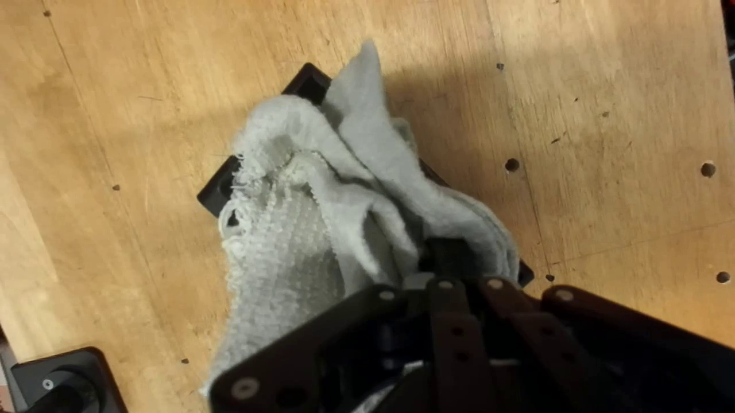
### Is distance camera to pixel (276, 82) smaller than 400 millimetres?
yes

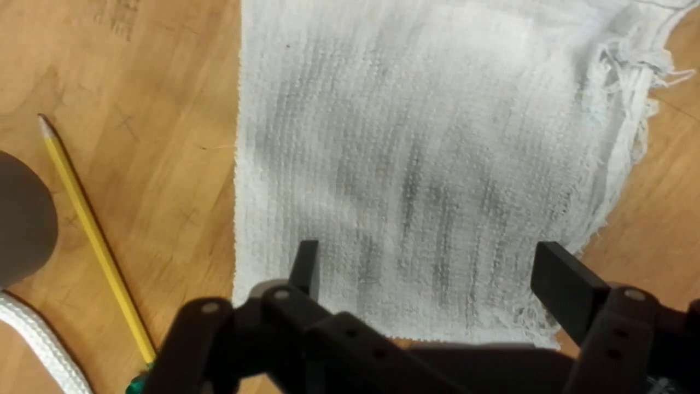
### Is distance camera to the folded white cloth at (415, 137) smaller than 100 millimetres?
no

